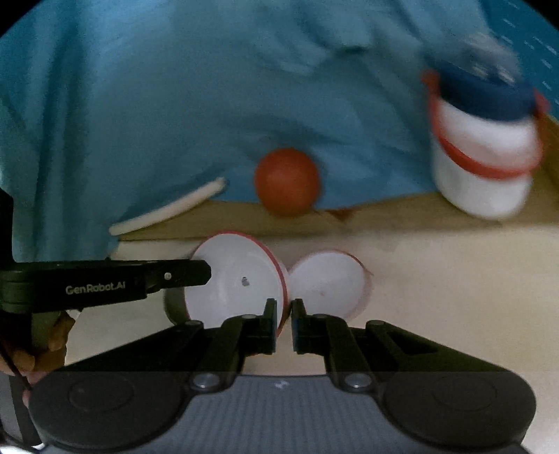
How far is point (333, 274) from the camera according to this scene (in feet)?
0.897

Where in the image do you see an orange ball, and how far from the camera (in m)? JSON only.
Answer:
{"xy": [287, 182], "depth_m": 0.245}

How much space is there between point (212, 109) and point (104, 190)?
228mm

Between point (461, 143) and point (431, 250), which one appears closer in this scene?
point (461, 143)

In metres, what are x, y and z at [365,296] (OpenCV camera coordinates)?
(0.085, 0.052, 0.256)

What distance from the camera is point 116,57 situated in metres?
0.199

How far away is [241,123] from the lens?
261mm

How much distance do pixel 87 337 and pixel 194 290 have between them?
0.306 metres

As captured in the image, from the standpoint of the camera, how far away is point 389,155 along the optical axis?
251 mm

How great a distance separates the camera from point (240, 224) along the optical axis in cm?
30.4

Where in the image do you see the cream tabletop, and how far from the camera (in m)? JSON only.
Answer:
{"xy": [437, 279], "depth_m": 0.235}

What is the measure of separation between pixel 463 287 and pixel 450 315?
35 mm

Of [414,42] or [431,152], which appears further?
[431,152]

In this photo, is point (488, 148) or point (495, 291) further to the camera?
point (495, 291)

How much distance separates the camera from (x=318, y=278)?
0.274 metres

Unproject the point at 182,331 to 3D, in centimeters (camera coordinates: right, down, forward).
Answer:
(-3.5, 2.9, 8.0)

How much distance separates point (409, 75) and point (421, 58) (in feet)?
0.071

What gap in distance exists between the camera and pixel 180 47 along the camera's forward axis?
192 millimetres

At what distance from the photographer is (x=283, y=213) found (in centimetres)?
27.5
